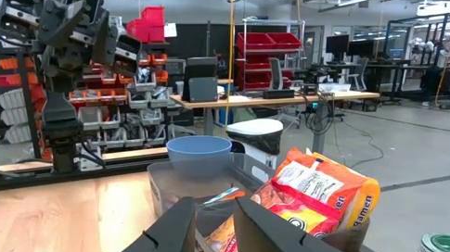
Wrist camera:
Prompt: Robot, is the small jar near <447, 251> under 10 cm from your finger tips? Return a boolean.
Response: False

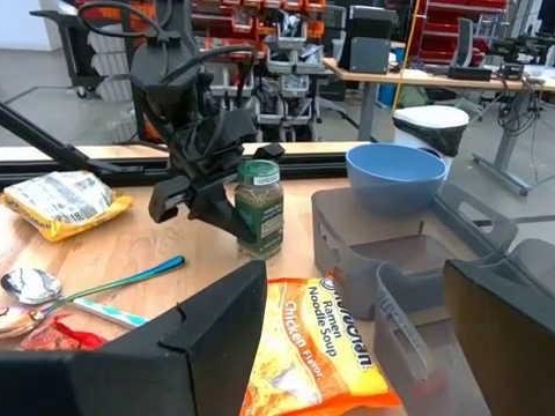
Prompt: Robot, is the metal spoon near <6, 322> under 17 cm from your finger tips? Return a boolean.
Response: False

